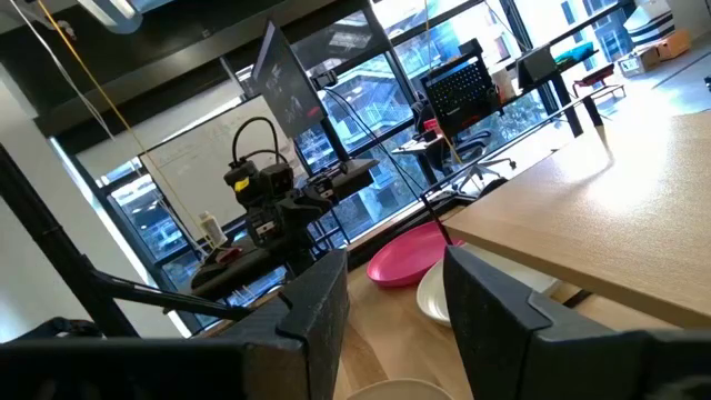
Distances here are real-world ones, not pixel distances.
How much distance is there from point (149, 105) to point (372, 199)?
213.2cm

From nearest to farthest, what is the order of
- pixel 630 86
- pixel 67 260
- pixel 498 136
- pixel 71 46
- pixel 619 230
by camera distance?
pixel 619 230 < pixel 67 260 < pixel 71 46 < pixel 498 136 < pixel 630 86

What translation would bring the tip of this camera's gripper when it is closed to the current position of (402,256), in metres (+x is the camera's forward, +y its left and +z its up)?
(0.583, -0.067, -0.088)

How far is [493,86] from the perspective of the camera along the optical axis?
2470mm

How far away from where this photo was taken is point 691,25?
12.500 ft

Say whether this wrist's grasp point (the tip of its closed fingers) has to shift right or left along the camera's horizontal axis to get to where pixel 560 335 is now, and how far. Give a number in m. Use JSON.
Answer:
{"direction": "right", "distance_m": 0.022}

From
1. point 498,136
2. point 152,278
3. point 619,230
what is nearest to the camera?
point 619,230

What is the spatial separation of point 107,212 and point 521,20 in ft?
14.742

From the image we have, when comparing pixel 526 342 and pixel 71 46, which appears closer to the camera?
pixel 526 342

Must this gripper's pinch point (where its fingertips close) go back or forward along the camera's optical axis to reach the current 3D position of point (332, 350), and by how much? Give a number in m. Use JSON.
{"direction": "back", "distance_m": 0.030}

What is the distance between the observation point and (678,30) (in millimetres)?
3811

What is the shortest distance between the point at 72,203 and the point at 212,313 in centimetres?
288.4

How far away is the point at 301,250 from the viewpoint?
2.464 ft

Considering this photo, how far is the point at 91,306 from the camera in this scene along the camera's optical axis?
664 millimetres

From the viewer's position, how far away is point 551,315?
2.57 inches

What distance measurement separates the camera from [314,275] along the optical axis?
8.3cm

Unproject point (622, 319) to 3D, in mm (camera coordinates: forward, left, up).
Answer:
(324, -236, -108)

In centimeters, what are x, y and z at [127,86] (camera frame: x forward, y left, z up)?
(292.1, 192.4, 93.6)

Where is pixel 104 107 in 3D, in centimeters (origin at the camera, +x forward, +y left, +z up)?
(290.6, 209.7, 76.0)

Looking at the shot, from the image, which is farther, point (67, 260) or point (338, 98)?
point (338, 98)

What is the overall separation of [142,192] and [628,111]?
175.43 inches

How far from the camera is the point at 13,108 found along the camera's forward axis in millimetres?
2650

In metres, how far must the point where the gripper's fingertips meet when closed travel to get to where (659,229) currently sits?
0.159

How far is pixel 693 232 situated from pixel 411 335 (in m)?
0.345

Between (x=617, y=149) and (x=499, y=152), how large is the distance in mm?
3394

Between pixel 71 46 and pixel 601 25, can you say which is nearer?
pixel 71 46

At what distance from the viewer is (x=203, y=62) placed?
3083mm
